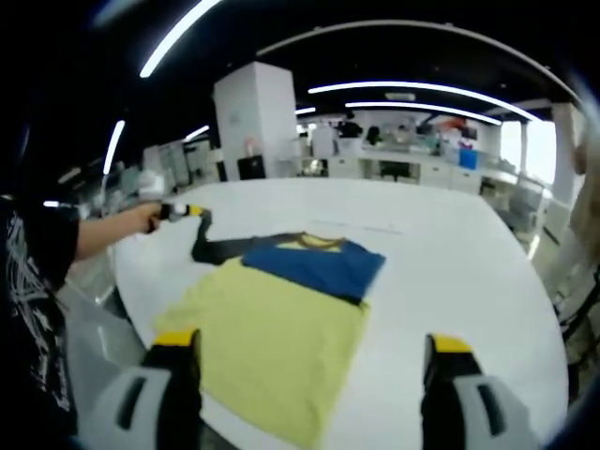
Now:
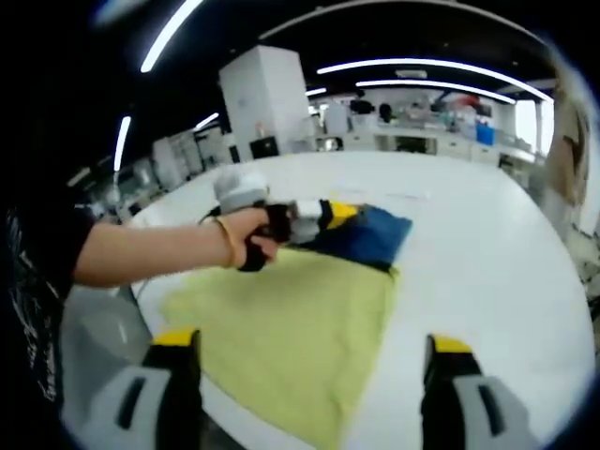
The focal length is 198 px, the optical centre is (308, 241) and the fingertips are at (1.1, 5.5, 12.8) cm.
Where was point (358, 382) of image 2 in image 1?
[331, 397]
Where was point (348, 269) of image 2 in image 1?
[322, 300]
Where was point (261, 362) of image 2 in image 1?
[246, 375]
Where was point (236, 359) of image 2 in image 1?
[224, 372]
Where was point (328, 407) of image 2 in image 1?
[307, 415]
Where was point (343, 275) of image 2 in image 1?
[318, 305]
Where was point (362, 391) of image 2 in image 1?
[335, 404]
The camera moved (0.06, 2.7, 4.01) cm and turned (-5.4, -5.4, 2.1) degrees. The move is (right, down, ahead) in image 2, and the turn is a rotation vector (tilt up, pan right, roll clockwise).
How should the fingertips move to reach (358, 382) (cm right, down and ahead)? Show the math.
Same point in image 1: (331, 397)
Lens distortion: too large to triangulate
Depth by eye ≈ 15.0 cm
Right of the camera ≈ 4.8 cm
Down from the camera ≈ 13.4 cm
Offset = (right, down, depth) − fingertips = (4.8, 13.4, 15.0) − (1.1, 5.5, 12.8) = (3.7, 7.9, 2.2) cm
Would the fingertips close on that exact spot? no
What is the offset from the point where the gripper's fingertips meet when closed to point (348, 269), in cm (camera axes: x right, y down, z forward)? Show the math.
Same point in image 1: (322, 300)
Lens distortion: too large to triangulate
Depth by eye ≈ 28.7 cm
Right of the camera = (x − centre x) × depth / focal length = (348 − 308) × 28.7 / 198 = 5.8 cm
Down from the camera = (y − centre y) × depth / focal length = (269 − 241) × 28.7 / 198 = 4.1 cm
Offset = (right, down, depth) − fingertips = (5.8, 4.1, 28.7) − (1.1, 5.5, 12.8) = (4.7, -1.4, 15.9) cm
Would the fingertips close on that exact spot? no
